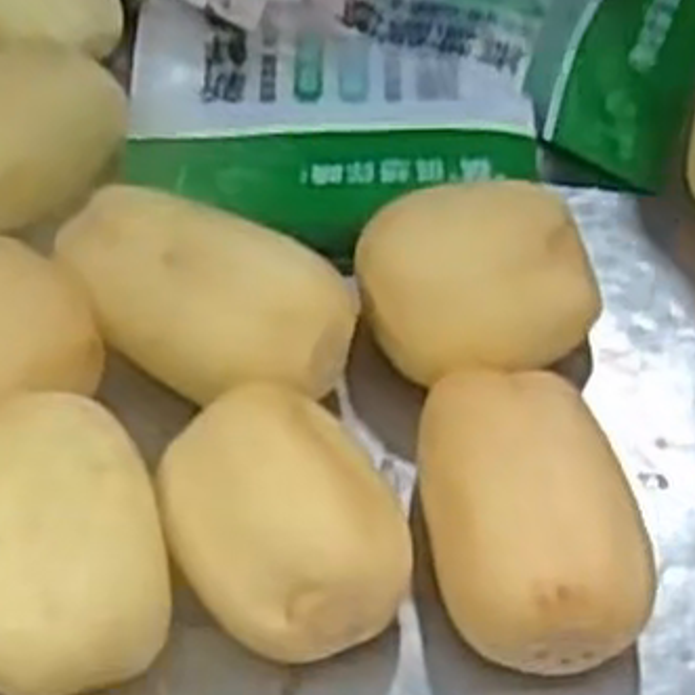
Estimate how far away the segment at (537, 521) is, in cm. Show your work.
Edge pixels: (537, 369), (535, 676)
True size ≈ 12.2 cm
Apparent size = √((537 - 535)² + (676 - 369)²) = 307 px
Focal length ≈ 1550 px
Depth = focal length · true size / apparent size = 1550 · 12.2 / 307 = 61.6 cm
